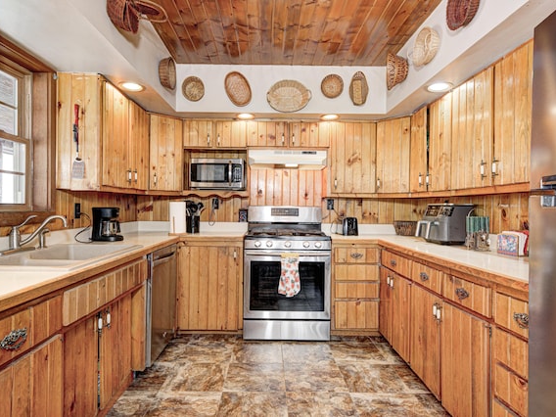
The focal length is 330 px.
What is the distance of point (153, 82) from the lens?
8.81ft

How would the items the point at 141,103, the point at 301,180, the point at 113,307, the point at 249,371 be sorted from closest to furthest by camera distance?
the point at 113,307
the point at 249,371
the point at 141,103
the point at 301,180

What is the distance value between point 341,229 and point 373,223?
1.28 feet

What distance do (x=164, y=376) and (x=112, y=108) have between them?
2.05 metres

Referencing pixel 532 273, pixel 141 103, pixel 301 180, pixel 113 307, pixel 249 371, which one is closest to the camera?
pixel 532 273

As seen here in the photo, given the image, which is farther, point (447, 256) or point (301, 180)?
point (301, 180)

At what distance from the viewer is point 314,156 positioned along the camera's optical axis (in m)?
3.41

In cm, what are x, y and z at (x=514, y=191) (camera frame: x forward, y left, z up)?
(194, -135, 10)

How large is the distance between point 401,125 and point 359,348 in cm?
219

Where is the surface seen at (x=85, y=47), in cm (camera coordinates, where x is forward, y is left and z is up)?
(199, 116, 97)

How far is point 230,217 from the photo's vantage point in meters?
3.75

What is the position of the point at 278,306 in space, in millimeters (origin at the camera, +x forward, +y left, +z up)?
(3124, -3, -919)

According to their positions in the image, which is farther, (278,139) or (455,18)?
(278,139)

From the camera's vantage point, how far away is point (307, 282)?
3.16 m

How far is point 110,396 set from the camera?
6.39ft

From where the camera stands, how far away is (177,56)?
3084mm

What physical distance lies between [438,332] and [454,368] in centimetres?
24

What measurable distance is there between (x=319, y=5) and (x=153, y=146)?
6.60 ft

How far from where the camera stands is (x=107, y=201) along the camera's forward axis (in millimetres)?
3045

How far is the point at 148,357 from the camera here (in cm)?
244

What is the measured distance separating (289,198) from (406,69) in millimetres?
1671

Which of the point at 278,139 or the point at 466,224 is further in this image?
the point at 278,139

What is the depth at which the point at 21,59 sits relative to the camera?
2023mm
